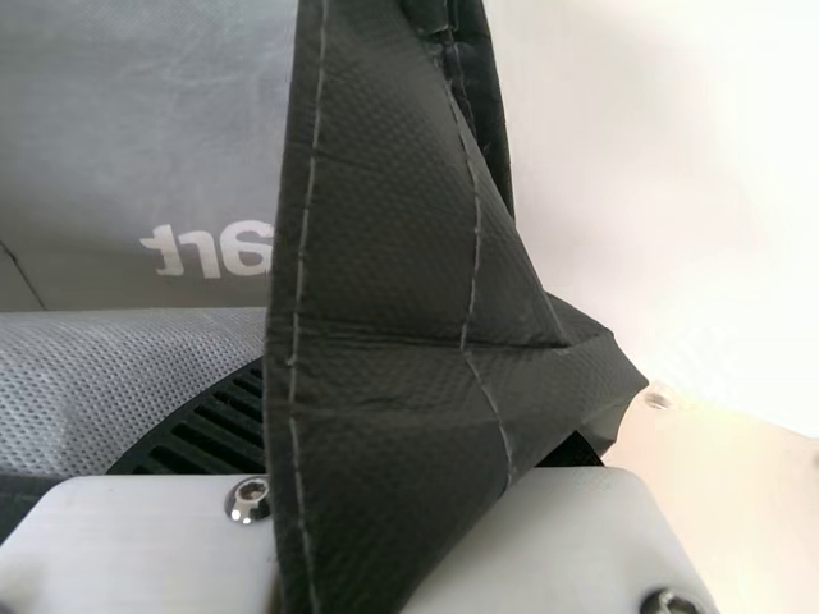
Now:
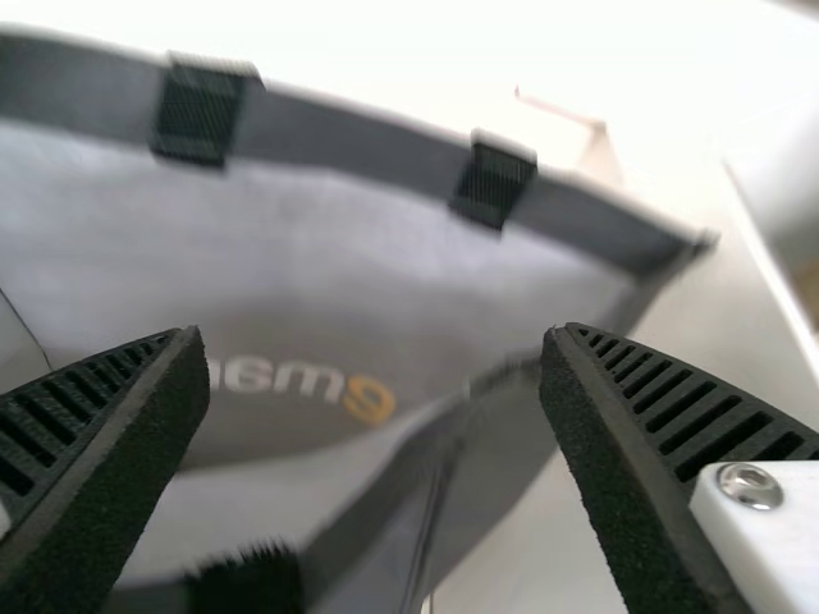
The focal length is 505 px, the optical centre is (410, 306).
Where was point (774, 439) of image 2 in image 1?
on the gripper
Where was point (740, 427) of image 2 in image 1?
on the gripper
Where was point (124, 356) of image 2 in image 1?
on the gripper
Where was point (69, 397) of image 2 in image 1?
on the gripper
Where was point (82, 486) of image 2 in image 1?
on the gripper
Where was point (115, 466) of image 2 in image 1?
on the gripper
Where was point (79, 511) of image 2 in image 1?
on the gripper
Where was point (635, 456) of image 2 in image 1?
on the gripper
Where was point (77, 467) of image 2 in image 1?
on the gripper
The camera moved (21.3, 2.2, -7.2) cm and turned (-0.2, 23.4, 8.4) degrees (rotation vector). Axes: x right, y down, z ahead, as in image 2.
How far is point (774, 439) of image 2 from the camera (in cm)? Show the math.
Match in image 1: it moves with the camera, so can't triangulate
Depth: about 7.3 cm
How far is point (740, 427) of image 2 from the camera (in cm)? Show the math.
Match in image 1: it moves with the camera, so can't triangulate
Depth: about 7.6 cm
